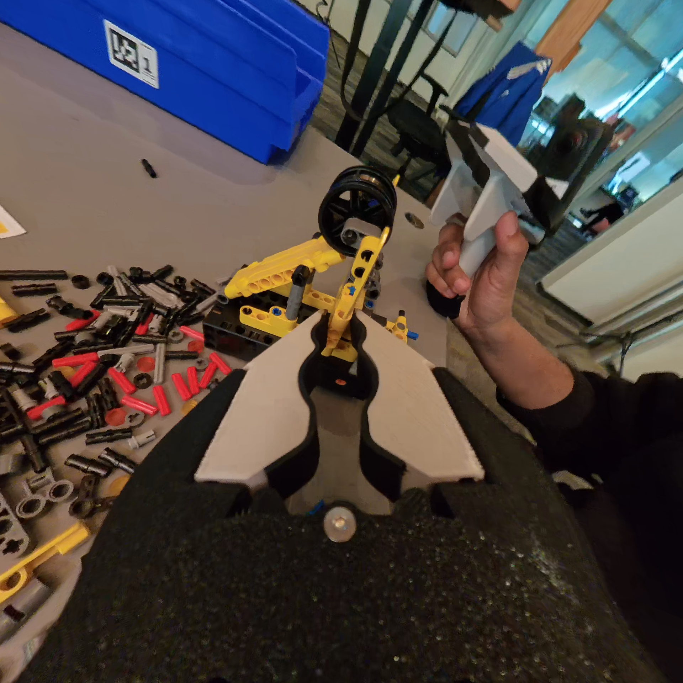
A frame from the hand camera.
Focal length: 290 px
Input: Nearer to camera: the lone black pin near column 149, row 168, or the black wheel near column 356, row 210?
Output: black wheel
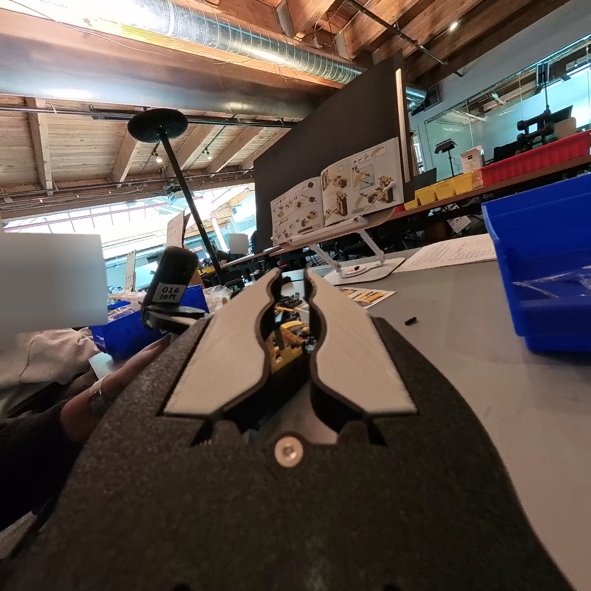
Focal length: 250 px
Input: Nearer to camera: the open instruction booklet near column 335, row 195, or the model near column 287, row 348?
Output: model
